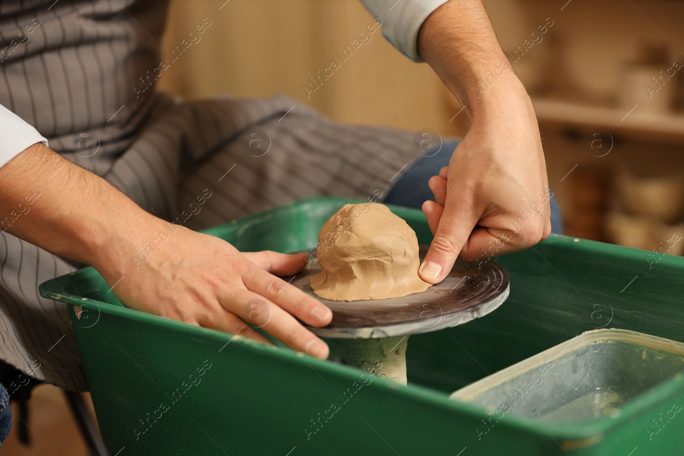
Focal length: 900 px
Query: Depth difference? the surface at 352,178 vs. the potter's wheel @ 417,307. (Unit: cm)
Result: approximately 46 cm
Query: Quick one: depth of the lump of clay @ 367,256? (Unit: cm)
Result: approximately 97 cm
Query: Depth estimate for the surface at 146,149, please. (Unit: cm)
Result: approximately 127 cm
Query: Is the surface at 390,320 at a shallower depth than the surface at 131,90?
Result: yes
